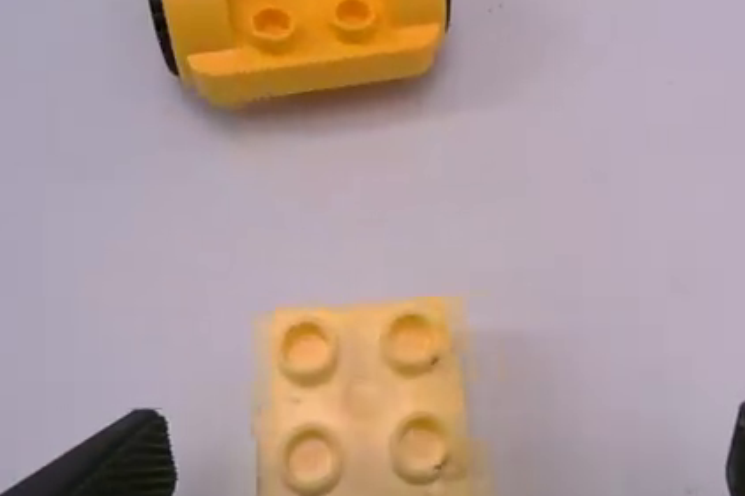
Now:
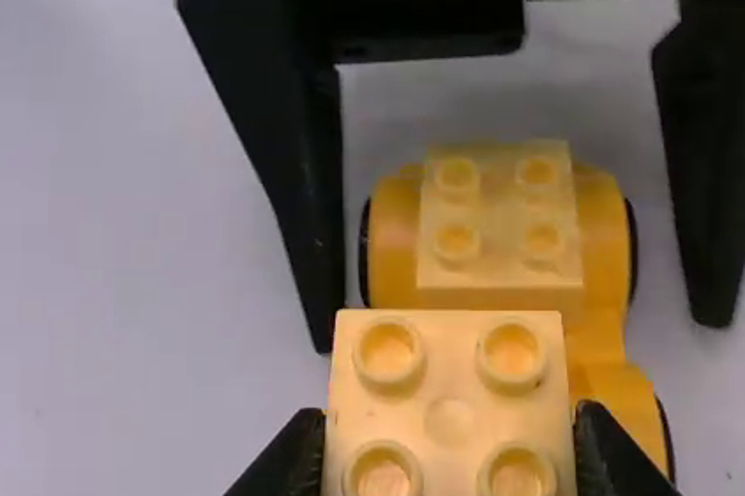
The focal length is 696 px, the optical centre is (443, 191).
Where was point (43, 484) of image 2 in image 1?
out of view
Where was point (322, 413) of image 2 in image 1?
on the gripper
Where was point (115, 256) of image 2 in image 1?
out of view
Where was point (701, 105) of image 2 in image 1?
out of view
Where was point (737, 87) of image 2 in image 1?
out of view
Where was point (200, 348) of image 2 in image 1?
out of view
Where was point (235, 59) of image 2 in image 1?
out of view
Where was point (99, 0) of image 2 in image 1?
out of view
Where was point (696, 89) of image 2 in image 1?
out of view
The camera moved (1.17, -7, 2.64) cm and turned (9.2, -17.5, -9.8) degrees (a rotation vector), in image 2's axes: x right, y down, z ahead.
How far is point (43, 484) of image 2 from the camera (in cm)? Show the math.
In image 1: out of view, so can't triangulate
Depth by eye: about 14.8 cm
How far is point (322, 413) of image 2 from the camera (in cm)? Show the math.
In image 1: it moves with the camera, so can't triangulate
Depth by eye: about 9.3 cm
